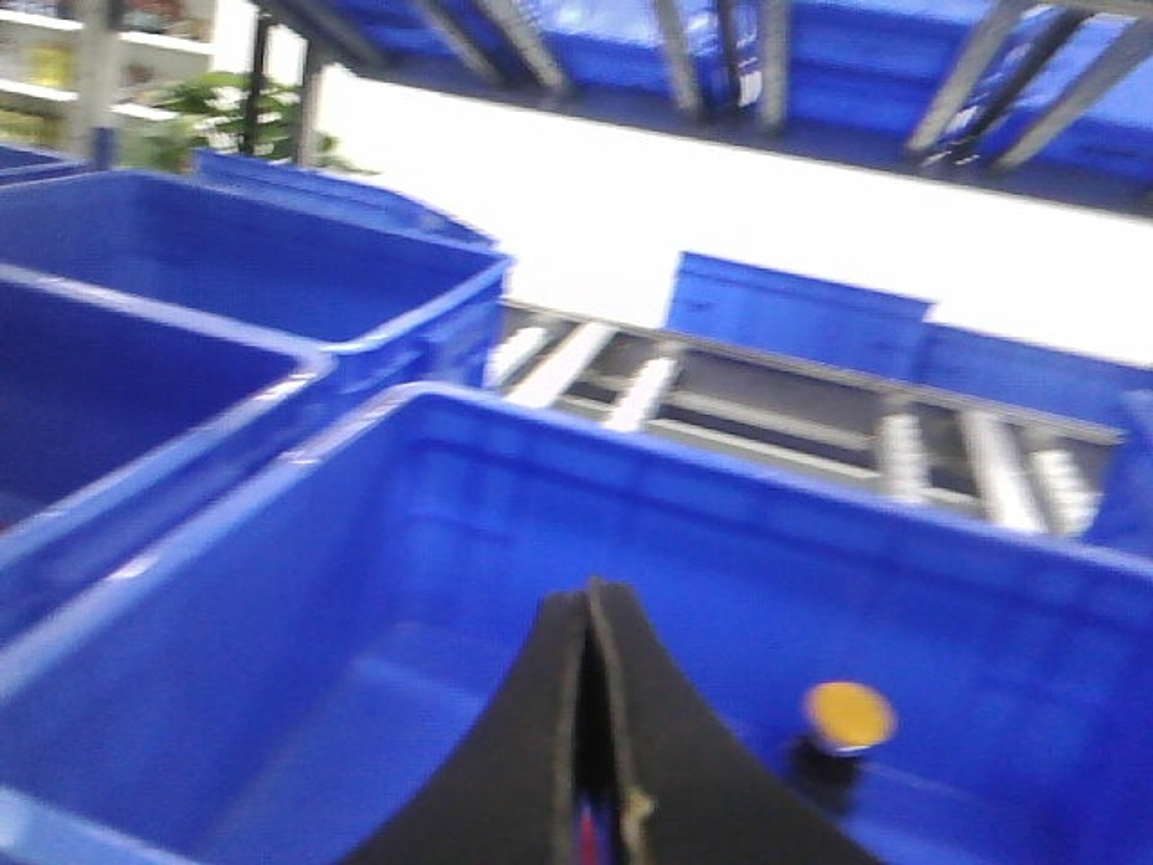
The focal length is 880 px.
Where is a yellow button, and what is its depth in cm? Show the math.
Position in the image: (851, 716)
Endpoints: (806, 715), (894, 715)
Apparent size = 894 − 806 = 88 px
Physical size ≈ 4.1 cm
Depth = focal length × physical size ÷ apparent size = 880 × 4.1 ÷ 88 = 41.0 cm
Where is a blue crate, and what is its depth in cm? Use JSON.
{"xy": [310, 640], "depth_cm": 42.7}
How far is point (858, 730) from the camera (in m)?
0.41
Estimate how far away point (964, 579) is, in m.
0.43
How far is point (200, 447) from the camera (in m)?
0.38
